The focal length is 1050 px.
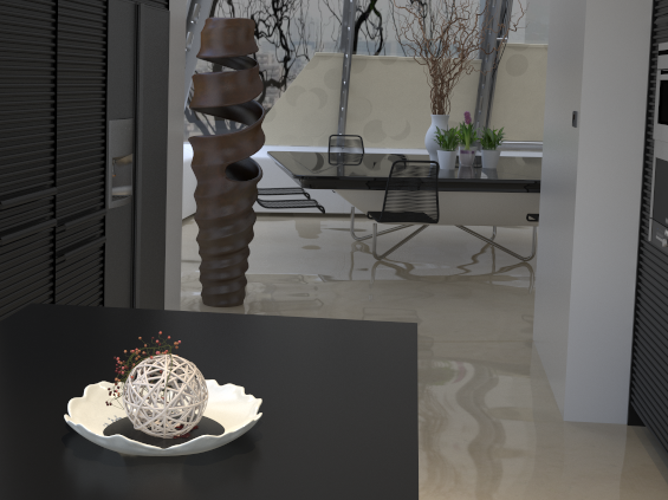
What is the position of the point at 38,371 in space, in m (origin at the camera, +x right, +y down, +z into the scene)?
(-0.60, 0.25, 2.14)

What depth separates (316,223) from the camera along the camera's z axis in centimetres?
1064

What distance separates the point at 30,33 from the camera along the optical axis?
3.71 metres

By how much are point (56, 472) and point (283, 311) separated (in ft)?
16.5

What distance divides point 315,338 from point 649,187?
240 cm

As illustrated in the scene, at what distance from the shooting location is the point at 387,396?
2056 mm

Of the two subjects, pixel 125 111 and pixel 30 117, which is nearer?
pixel 30 117

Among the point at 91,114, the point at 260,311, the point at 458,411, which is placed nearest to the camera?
the point at 91,114

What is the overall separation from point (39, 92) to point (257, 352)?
1.93 meters

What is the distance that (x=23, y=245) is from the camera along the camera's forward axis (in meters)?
3.80

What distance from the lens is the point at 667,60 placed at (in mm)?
4072

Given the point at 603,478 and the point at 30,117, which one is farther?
the point at 603,478

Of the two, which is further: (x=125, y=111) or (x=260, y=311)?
(x=260, y=311)

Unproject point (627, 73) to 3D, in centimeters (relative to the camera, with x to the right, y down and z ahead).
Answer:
(125, -75, 443)

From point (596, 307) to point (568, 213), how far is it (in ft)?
1.50

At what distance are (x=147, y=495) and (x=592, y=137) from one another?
3360mm

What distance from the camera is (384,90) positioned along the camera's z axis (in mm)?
11307

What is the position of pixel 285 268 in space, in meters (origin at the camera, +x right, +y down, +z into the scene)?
(-0.37, 0.14, 8.10)

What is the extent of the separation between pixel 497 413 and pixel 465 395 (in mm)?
276

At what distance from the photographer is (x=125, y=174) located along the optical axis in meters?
5.00

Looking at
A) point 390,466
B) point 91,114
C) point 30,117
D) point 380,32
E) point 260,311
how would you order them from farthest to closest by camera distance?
1. point 380,32
2. point 260,311
3. point 91,114
4. point 30,117
5. point 390,466

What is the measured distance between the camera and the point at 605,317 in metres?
4.61

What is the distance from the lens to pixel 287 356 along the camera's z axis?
2.32 m
